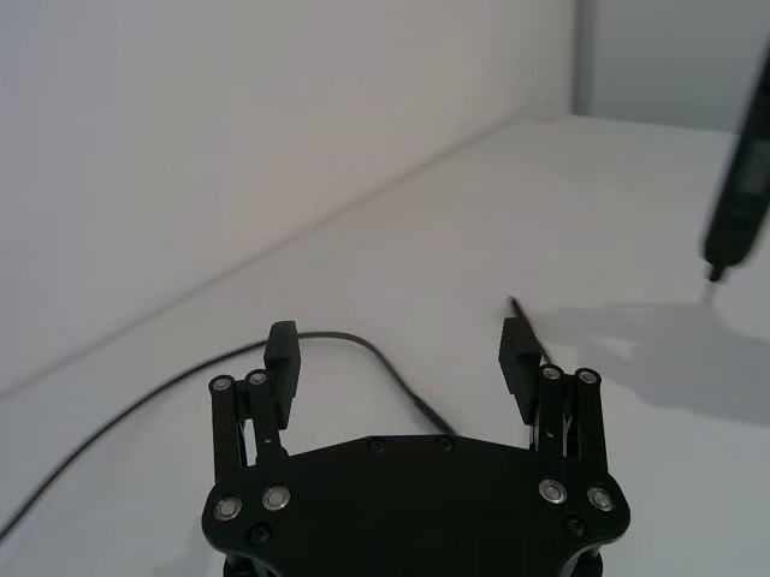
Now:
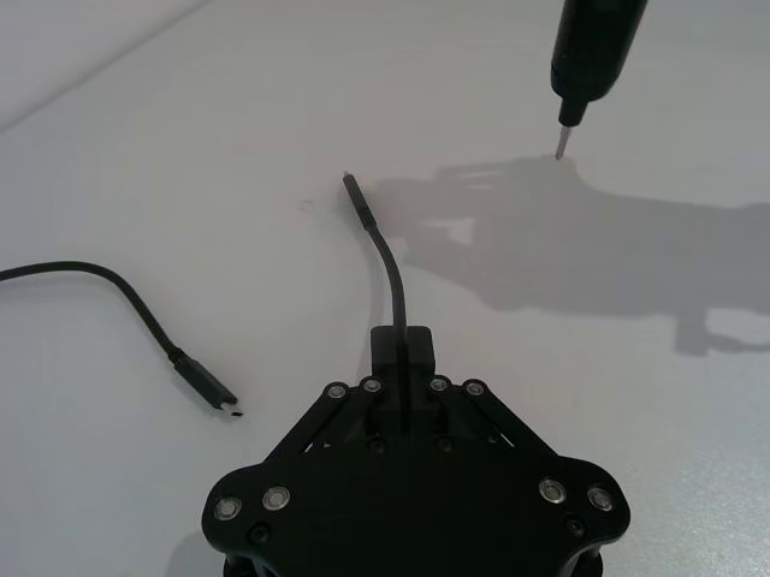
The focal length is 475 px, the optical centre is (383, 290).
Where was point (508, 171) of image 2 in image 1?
[658, 309]
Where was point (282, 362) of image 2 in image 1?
[486, 418]
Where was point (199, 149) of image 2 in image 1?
[418, 270]
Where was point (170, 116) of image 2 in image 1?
[396, 245]
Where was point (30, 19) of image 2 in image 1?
[320, 180]
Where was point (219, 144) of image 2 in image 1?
[432, 268]
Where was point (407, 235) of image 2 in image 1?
[576, 346]
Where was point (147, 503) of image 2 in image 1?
hidden
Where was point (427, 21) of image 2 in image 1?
[588, 190]
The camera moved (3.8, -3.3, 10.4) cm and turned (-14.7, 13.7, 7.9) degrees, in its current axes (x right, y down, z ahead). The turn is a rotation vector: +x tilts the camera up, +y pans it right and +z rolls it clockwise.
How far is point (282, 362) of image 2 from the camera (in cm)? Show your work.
Same point in image 1: (486, 418)
Lens distortion: small
With the camera's turn undone = (486, 418) rotated by (14.7, -13.7, -7.9) degrees = (377, 285)
Shift in x = 377 - 282 = 95 px
Pixels from centre = 377 - 383 = -6 px
Depth = (focal length × move right - pixels from centre × move ahead) / shift = (475 × 3.8 - (-6) × 10.4) / 95 = (1805 - (-62.4)) / 95 = 1867.4 / 95 = 19.7 cm
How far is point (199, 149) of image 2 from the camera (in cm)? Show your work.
Same point in image 1: (418, 270)
Lens distortion: small
With the camera's turn undone = (418, 270) rotated by (14.7, -13.7, -7.9) degrees = (290, 146)
Shift in x = 290 - 199 = 91 px
Pixels from centre = 290 - 383 = -93 px
Depth = (focal length × move right - pixels from centre × move ahead) / shift = (475 × 3.8 - (-93) × 10.4) / 91 = (1805 - (-967.2)) / 91 = 2772.2 / 91 = 30.5 cm
